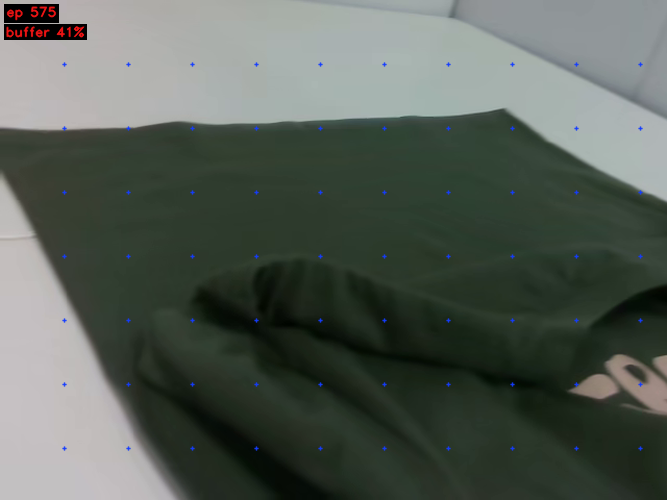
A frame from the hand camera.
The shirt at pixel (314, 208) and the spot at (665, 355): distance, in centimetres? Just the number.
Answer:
22.6
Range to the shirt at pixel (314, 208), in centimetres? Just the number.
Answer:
42.5
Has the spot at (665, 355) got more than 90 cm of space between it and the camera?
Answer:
no
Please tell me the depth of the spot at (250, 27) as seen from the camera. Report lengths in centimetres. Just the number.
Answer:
78.7
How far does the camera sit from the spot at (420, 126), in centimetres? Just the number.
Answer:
62.5
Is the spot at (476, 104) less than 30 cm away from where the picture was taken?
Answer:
no
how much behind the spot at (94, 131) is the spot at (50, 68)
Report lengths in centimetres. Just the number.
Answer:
8.3
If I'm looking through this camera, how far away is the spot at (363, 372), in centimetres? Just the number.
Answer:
28.5
